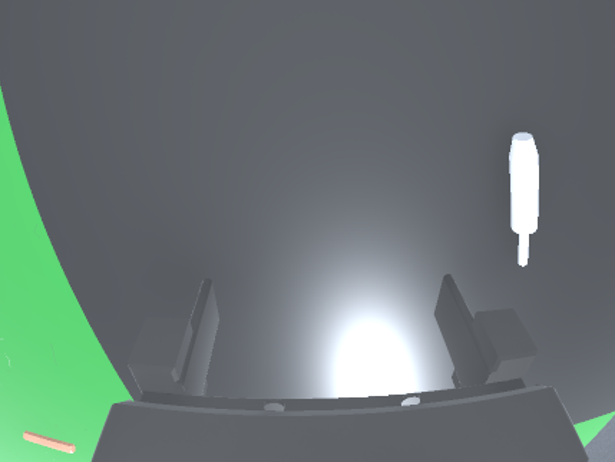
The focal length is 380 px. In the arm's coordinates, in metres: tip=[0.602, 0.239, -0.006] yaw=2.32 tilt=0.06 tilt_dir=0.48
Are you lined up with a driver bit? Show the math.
Driver bit: at (49, 442)
Spot straight below the gripper: (328, 285)
Error right in the image ≈ -0.232 m
Error up in the image ≈ -0.195 m
Image right, in the arm's axes = (cos(yaw), sin(yaw)) = (cos(2.32), sin(2.32)) = (-0.681, 0.732)
Image up, in the arm's axes = (-sin(yaw), cos(yaw)) = (-0.732, -0.681)
Move = error right × image right + error up × image up = -0.232 × (-0.681, 0.732) + (-0.195) × (-0.732, -0.681) = (0.301, -0.037) m
New position = tip + move = (0.602, 0.239) + (0.301, -0.037) = (0.903, 0.202) m
Distance to move = √(0.301² + (-0.037)²) = 0.303 m
Lined up (within 0.02 m)? 0.303 ≥ 0.02, so no
